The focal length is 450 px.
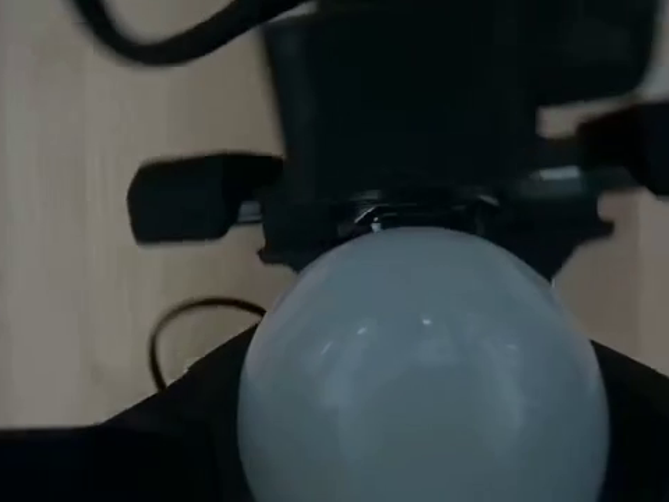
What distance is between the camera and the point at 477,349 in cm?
6.4

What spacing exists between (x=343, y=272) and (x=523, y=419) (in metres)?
0.034

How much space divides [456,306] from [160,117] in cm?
20.5

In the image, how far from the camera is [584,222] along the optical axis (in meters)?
0.118

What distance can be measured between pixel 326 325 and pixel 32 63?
250mm

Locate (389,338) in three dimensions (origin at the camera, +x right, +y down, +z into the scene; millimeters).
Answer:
(8, 13, 64)

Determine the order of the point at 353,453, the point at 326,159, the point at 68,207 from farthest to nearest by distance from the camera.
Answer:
the point at 68,207
the point at 326,159
the point at 353,453

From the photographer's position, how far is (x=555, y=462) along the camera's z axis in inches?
2.52

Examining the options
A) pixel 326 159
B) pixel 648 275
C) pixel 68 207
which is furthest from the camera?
pixel 68 207

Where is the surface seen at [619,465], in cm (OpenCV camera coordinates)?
(4.4, 3.3, 6.6)

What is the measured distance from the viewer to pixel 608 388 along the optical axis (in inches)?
2.81

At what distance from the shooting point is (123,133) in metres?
0.230

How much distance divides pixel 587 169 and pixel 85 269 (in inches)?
8.98

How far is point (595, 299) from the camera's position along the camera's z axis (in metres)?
0.200

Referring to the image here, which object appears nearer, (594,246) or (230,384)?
(230,384)

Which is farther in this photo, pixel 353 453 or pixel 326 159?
pixel 326 159

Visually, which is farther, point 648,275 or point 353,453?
point 648,275

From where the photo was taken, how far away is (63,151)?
23.5 cm

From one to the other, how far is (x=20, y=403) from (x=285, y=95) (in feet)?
0.805

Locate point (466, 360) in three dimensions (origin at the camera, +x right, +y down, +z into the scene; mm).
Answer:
(19, 16, 63)

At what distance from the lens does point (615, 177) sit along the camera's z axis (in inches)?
4.35

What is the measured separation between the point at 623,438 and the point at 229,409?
0.061 metres

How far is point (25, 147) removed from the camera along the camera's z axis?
0.781 feet
